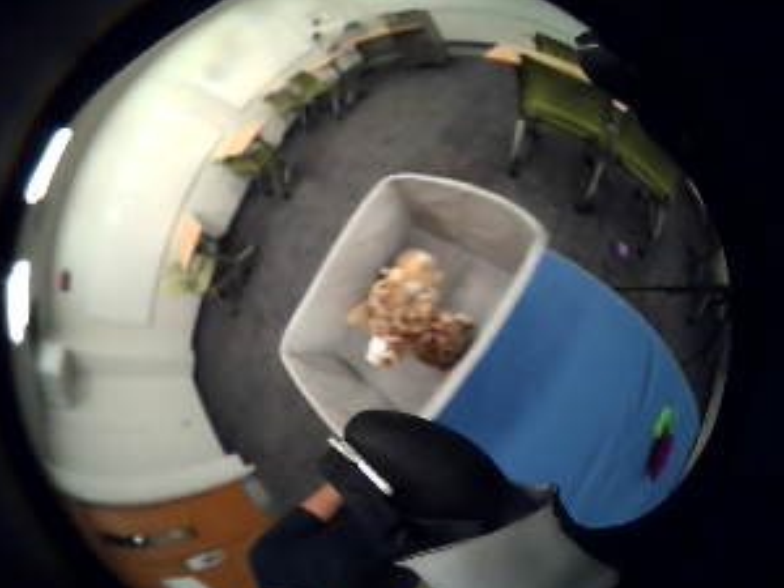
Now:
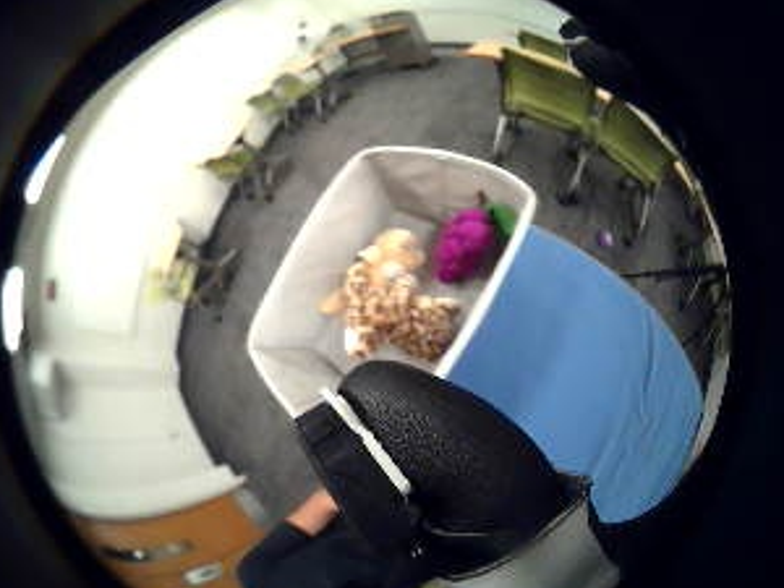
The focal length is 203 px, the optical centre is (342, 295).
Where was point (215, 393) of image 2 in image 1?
[230, 384]
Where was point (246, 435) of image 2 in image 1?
[259, 426]
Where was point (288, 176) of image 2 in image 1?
[306, 174]
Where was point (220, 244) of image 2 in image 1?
[238, 239]
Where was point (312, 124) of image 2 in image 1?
[329, 121]
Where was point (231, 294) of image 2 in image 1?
[248, 289]
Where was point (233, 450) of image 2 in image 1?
[246, 440]
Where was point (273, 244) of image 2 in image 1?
[290, 241]
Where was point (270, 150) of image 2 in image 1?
[287, 147]
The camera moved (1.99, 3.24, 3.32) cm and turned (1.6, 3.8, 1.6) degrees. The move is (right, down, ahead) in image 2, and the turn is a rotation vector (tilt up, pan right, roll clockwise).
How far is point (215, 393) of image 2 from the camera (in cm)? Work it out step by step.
Match in image 1: (230, 384)
Lens distortion: too large to triangulate
Estimated depth ≈ 186.3 cm
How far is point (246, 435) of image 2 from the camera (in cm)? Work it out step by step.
Match in image 1: (259, 426)
Lens distortion: too large to triangulate
Estimated depth ≈ 155.7 cm
